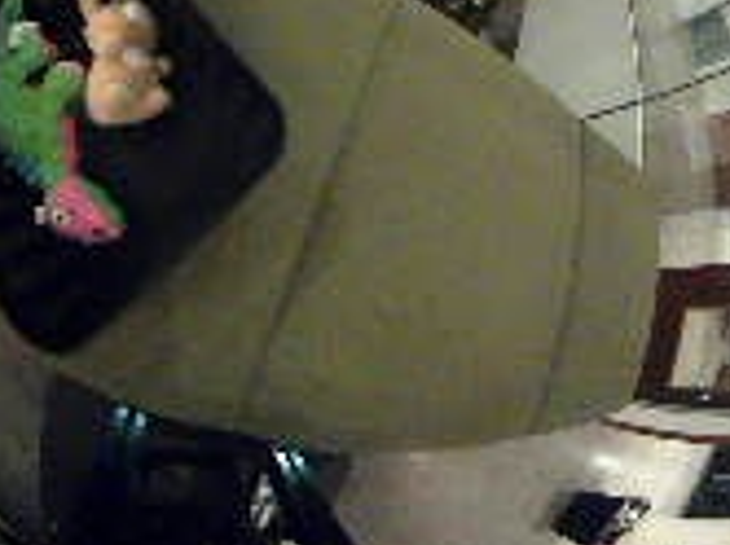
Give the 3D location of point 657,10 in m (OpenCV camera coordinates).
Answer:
(2.681, -1.918, 1.600)

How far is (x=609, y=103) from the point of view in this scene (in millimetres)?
2067

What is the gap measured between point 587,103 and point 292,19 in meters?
2.984

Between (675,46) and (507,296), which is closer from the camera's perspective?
(507,296)

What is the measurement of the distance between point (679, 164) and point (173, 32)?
2.655m

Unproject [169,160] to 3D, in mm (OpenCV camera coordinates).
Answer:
(-226, -107, 334)

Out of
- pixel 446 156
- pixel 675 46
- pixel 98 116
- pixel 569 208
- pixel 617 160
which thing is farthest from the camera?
pixel 675 46

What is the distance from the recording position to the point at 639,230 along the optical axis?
82.0 cm

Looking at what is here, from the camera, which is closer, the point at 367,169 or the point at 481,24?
the point at 367,169

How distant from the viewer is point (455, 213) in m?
0.515

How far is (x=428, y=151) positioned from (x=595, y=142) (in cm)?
54.5

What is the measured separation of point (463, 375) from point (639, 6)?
3588 mm

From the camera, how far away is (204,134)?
13.47 inches

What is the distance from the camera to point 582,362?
732 millimetres

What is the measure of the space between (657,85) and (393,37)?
8.835 ft

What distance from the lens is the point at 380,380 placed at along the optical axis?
1.646 feet

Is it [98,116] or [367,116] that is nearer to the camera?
[98,116]

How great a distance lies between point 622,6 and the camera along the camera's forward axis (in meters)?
1.907

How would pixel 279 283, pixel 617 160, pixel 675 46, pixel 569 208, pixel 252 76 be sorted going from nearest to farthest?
pixel 252 76, pixel 279 283, pixel 569 208, pixel 617 160, pixel 675 46

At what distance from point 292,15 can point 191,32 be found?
0.609 feet

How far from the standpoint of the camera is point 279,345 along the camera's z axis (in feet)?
1.432

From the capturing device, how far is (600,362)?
773mm

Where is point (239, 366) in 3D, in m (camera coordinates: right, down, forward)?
(-0.150, 0.126, 0.421)
